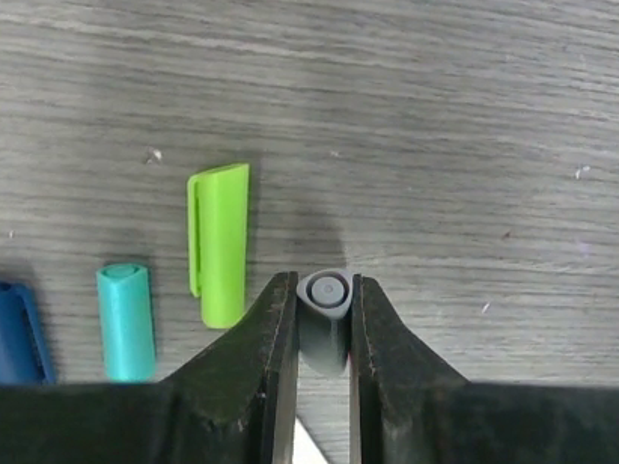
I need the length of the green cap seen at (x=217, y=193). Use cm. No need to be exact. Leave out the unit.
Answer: 4
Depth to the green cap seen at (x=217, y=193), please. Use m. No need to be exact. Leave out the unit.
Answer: 0.14
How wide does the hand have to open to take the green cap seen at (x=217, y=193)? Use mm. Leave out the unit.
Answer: 15
